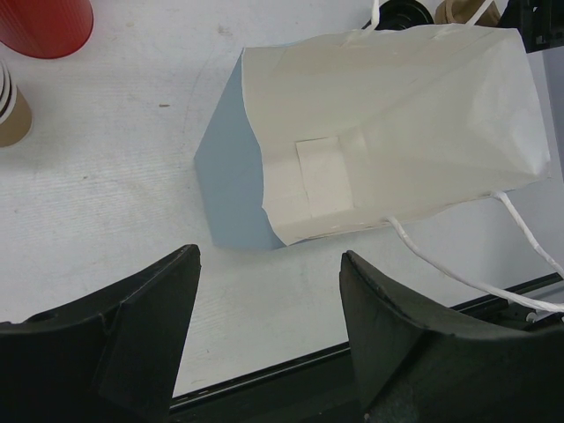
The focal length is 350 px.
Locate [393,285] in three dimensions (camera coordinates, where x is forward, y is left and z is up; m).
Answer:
(0.101, -0.033, -0.020)

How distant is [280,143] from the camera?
46.7 cm

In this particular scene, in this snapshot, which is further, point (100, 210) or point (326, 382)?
point (326, 382)

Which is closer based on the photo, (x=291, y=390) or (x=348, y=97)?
(x=348, y=97)

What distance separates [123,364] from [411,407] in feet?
0.211

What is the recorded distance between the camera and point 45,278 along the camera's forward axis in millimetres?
368

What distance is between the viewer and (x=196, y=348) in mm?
417

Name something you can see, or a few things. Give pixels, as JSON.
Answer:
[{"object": "bag", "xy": [388, 133]}]

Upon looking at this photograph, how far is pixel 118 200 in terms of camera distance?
396mm

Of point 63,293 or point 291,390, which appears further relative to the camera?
point 291,390

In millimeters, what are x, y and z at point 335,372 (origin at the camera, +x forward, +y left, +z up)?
(476, -76, -216)

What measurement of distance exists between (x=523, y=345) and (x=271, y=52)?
0.188m

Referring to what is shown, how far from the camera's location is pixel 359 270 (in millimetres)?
115

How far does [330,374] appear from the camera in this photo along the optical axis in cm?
47.3

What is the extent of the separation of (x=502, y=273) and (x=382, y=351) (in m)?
0.627

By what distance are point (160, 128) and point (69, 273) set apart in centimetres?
19.4

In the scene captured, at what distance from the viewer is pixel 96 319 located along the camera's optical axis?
7.1cm

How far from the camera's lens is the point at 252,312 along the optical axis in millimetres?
442
